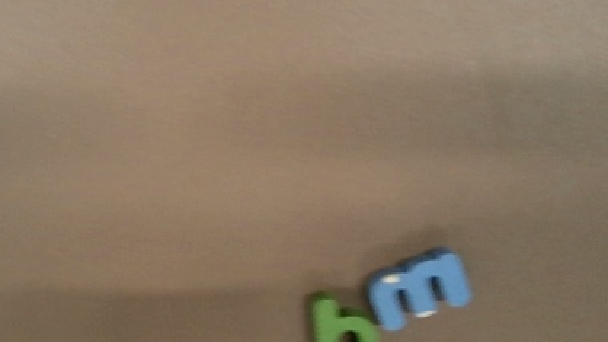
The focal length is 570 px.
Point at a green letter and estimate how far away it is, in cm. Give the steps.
Pixel: (344, 333)
Edges: (315, 332), (374, 326)
Span in pixels = √((374 - 315)² + (332 - 326)²) = 59 px
True span ≈ 2.4 cm
Depth = focal length × true span / span in pixels = 570 × 2.4 / 59 = 23.2 cm
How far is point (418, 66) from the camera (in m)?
0.207
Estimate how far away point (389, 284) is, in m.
0.223
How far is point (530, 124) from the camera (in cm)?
21.3
